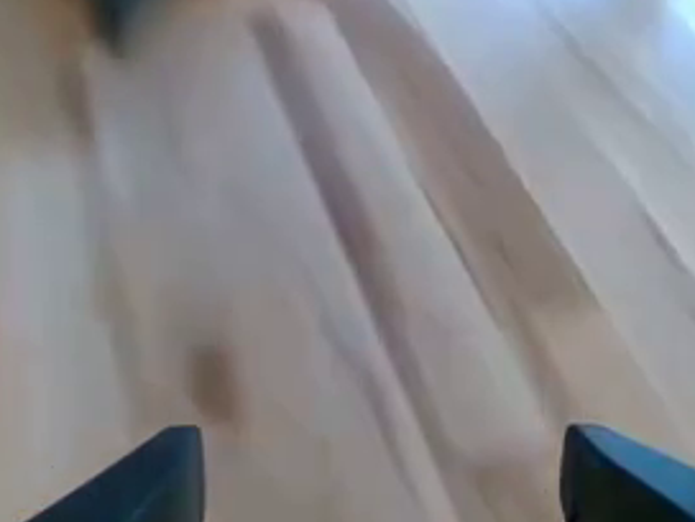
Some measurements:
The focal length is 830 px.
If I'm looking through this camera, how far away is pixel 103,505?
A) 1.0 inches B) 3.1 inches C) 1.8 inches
B) 3.1 inches
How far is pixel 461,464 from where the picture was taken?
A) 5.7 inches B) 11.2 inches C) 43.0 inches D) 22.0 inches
B) 11.2 inches
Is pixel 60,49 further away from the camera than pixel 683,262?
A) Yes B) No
A) Yes
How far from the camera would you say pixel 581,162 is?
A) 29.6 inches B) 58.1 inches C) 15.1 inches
C) 15.1 inches
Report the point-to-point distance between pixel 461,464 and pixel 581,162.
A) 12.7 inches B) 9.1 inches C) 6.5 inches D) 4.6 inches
C) 6.5 inches
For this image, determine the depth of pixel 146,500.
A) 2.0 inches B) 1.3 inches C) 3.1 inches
C) 3.1 inches
